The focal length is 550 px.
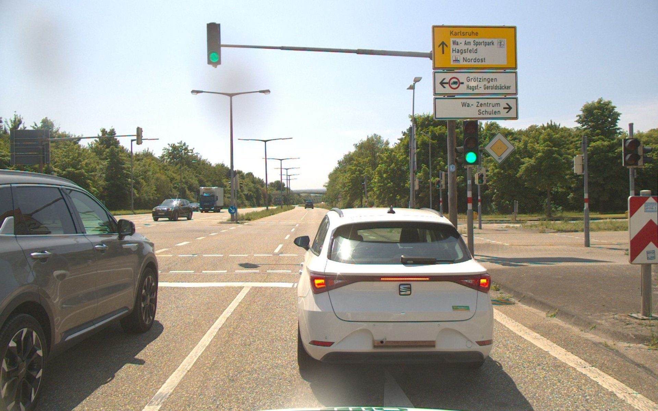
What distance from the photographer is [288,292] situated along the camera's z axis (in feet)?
30.5

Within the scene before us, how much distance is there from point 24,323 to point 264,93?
37.4 meters

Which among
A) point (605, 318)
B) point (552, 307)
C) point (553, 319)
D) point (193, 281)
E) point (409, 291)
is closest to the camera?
point (409, 291)

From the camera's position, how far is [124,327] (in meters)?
6.43

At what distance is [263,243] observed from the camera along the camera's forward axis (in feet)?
66.1

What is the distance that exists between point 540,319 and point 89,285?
5.39m

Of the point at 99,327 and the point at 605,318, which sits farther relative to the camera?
the point at 605,318

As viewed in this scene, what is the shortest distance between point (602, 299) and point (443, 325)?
4599 millimetres

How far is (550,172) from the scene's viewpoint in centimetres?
4596

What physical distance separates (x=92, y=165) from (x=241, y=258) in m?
59.9

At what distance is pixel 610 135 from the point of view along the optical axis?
180 ft

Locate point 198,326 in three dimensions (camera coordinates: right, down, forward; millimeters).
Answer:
(-1668, 1461, 6791)

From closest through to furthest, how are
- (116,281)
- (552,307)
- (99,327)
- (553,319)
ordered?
1. (99,327)
2. (116,281)
3. (553,319)
4. (552,307)

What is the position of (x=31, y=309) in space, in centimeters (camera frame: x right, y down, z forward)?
(-221, 74, 403)

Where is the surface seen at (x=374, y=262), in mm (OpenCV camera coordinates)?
(313, 443, 4280)

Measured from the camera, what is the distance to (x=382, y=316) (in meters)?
4.17

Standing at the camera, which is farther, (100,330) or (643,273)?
(643,273)

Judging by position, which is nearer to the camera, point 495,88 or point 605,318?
point 605,318

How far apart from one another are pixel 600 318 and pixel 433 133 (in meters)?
55.3

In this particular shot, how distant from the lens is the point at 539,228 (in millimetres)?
27084

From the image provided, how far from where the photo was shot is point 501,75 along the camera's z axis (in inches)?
653

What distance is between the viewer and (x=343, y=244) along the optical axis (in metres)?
4.68

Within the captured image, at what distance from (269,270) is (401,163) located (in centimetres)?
5379
